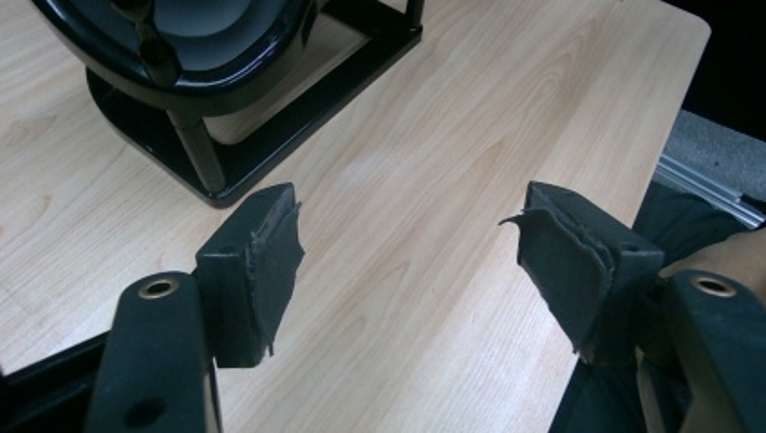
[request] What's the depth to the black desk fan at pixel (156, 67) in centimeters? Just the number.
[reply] 18
